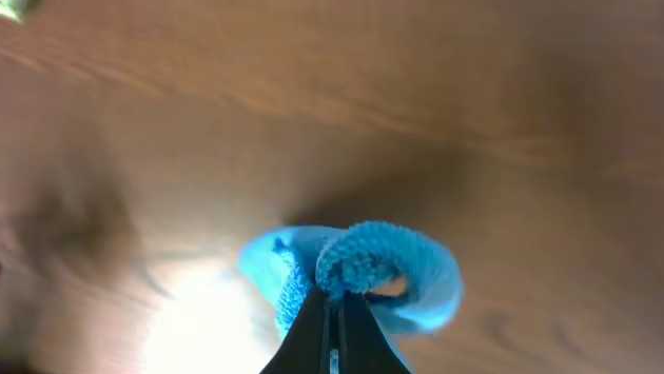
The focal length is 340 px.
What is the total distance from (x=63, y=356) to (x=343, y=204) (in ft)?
1.26

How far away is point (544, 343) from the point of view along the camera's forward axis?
39.2 cm

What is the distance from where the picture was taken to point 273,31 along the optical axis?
43.8 centimetres

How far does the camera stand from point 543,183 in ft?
1.35

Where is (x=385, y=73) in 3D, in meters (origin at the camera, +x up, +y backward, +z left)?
(0.143, -0.429, -0.067)

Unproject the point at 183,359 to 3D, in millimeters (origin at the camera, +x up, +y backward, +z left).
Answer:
(-206, -403, 176)

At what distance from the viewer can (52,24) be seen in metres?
0.45

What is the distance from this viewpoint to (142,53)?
44.0 centimetres

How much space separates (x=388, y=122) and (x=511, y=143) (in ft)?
0.50

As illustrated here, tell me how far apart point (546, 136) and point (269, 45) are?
1.191 ft

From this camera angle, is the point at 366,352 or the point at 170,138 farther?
the point at 170,138

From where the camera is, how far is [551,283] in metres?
0.40

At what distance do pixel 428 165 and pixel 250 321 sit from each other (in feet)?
0.93

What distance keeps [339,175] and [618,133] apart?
1.121 feet

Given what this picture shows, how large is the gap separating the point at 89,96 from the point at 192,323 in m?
0.32

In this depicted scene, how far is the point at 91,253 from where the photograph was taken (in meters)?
0.42

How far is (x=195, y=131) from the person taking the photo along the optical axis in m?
0.43

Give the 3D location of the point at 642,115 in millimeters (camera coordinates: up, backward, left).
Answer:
(87, -415, -378)

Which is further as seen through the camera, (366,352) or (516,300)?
(516,300)

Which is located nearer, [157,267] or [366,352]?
[366,352]

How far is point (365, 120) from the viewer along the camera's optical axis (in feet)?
1.39
